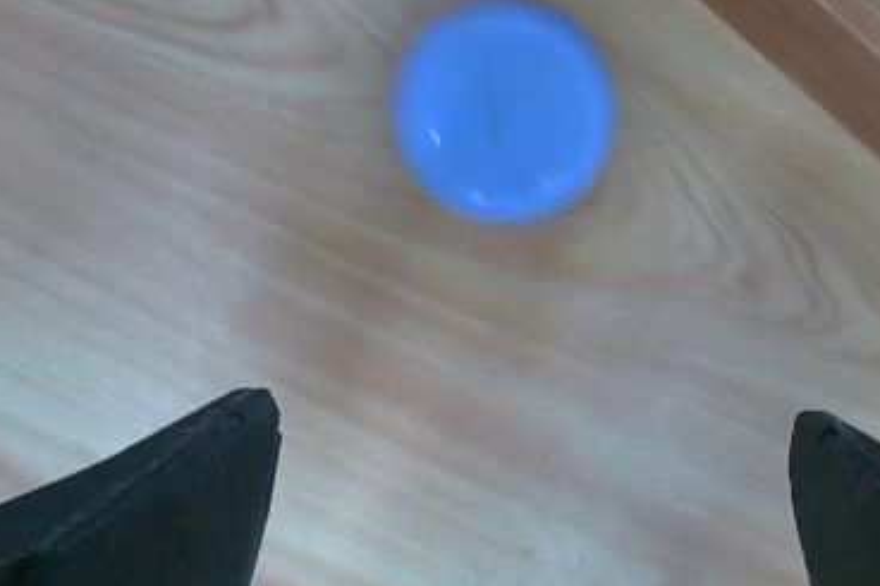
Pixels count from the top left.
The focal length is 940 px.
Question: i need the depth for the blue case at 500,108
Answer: The camera is 0.200 m from the blue case at 500,108.

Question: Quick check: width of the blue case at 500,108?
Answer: 0.048 m or so.

